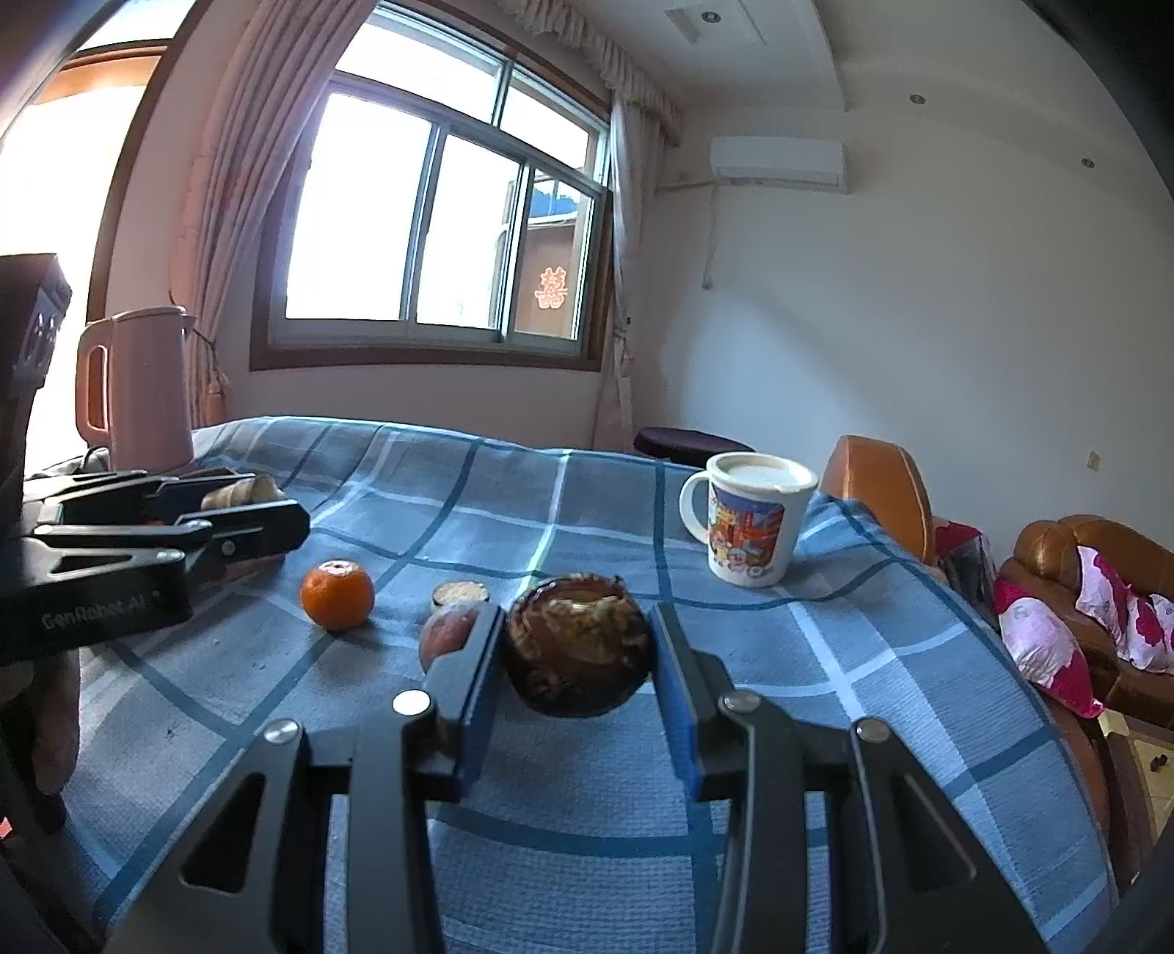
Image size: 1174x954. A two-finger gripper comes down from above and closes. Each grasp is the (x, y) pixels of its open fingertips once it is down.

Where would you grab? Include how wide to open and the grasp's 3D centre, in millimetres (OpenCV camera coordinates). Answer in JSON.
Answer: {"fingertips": [[278, 598], [408, 607]], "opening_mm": 90, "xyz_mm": [-146, 63, 250]}

